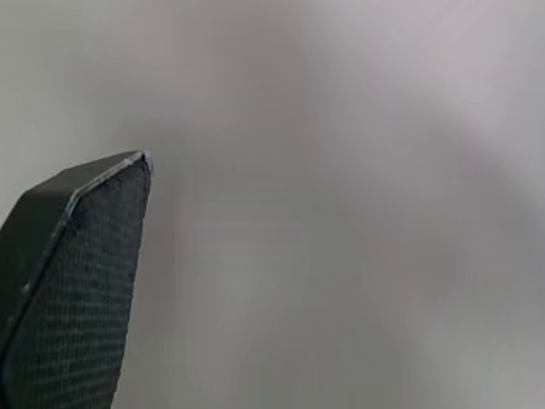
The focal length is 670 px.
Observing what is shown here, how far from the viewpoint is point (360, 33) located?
0.581 ft

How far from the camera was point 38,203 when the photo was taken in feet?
0.246

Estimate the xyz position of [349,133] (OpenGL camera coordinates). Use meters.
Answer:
(0.019, 0.017, -0.162)

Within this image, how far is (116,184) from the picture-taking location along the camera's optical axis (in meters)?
0.089

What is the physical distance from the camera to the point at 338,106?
0.165 m

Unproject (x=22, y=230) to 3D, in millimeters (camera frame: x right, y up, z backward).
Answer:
(-26, -3, -72)

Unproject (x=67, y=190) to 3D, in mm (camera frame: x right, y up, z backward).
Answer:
(-24, 2, -78)

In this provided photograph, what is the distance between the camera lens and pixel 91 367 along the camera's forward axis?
7.7 cm

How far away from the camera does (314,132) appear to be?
159mm

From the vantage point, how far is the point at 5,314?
64 millimetres

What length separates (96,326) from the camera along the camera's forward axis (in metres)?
0.079

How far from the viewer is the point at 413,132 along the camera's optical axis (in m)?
0.167
